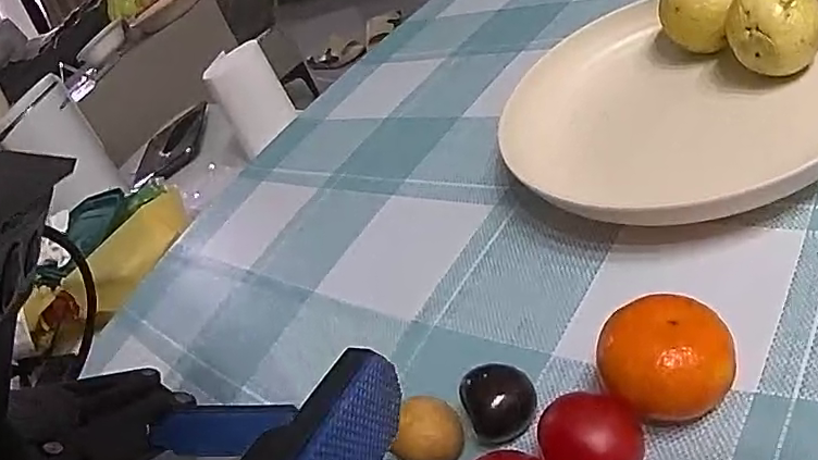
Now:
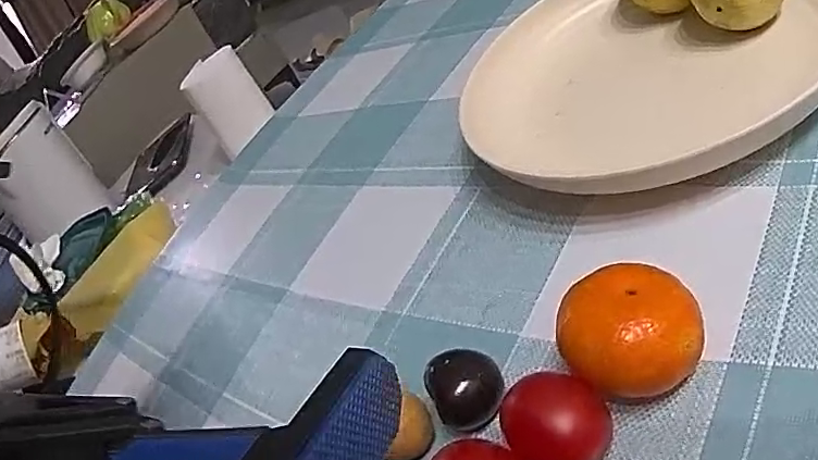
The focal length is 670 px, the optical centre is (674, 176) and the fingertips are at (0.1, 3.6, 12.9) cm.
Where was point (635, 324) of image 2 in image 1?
[676, 352]
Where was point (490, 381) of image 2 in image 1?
[524, 396]
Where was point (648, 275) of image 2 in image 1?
[689, 307]
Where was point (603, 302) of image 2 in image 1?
[645, 330]
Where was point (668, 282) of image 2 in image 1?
[706, 315]
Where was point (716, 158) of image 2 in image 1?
[749, 200]
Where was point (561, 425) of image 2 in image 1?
[596, 443]
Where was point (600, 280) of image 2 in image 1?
[643, 308]
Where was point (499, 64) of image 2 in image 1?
[538, 89]
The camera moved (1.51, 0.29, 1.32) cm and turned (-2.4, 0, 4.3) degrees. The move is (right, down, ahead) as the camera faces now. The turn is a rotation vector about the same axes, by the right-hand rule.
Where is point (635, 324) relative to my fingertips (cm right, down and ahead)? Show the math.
Match in image 1: (676, 352)
Lens distortion: small
Corrected for the turn = (676, 352) rotated by (2.4, 0, -4.3) degrees = (688, 322)
Shift in x = 688 − 635 = 53 px
Pixels from centre = 688 − 674 = 14 px
Depth = (focal length × move right − pixels from centre × move ahead) ÷ shift = (670 × 1.51 − 14 × 1.32) ÷ 53 = (1011.7 − 18.48) ÷ 53 = 993.22 ÷ 53 = 18.7 cm
Right of the camera = (x − centre x) × depth ÷ focal length = (635 − 674) × 18.7 ÷ 670 = -1.1 cm
Down from the camera = (y − centre y) × depth ÷ focal length = (324 − 176) × 18.7 ÷ 670 = 4.1 cm
Offset = (right, down, depth) − fingertips = (-1.1, 4.1, 18.7) − (0.1, 3.6, 12.9) = (-1.2, 0.5, 5.8) cm
Between the fingers? no
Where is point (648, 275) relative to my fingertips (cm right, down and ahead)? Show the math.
Match in image 1: (689, 307)
Lens distortion: small
Corrected for the turn = (689, 307) rotated by (2.4, 0, -4.3) degrees = (698, 277)
Shift in x = 698 − 648 = 50 px
Pixels from centre = 698 − 674 = 24 px
Depth = (focal length × move right − pixels from centre × move ahead) ÷ shift = (670 × 1.51 − 24 × 1.32) ÷ 50 = (1011.7 − 31.68) ÷ 50 = 980.02 ÷ 50 = 19.6 cm
Right of the camera = (x − centre x) × depth ÷ focal length = (648 − 674) × 19.6 ÷ 670 = -0.8 cm
Down from the camera = (y − centre y) × depth ÷ focal length = (275 − 176) × 19.6 ÷ 670 = 2.9 cm
Offset = (right, down, depth) − fingertips = (-0.8, 2.9, 19.6) − (0.1, 3.6, 12.9) = (-0.9, -0.7, 6.7) cm
Between the fingers? no
